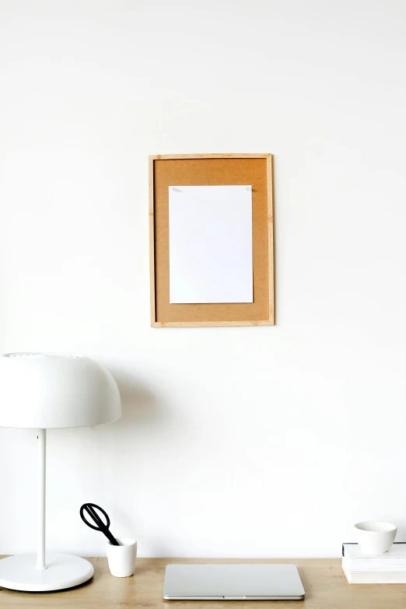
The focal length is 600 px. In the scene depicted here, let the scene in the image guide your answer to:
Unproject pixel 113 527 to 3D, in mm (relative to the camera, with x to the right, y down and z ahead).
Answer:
(-242, 608, 1634)

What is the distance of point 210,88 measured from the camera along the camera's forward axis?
165cm

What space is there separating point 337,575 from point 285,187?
101 cm

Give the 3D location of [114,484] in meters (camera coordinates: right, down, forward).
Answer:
(-0.24, 0.49, 1.64)

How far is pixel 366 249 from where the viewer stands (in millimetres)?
1644

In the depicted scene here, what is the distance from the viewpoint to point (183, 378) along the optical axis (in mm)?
1641

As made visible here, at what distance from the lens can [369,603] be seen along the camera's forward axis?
4.33 feet

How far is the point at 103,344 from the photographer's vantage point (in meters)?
1.64

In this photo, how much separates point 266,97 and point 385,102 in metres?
0.33

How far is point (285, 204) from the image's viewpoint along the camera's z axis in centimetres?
165

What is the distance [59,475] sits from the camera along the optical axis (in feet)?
5.40

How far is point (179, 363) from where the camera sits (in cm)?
164

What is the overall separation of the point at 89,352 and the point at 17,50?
0.86m

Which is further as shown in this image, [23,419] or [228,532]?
[228,532]

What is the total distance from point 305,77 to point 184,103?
0.34 meters

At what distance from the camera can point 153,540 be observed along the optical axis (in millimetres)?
1627

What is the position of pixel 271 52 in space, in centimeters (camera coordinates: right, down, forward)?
(19, -69, 165)

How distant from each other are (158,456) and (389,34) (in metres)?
1.32

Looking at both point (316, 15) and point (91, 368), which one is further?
point (316, 15)

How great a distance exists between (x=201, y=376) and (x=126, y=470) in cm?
33
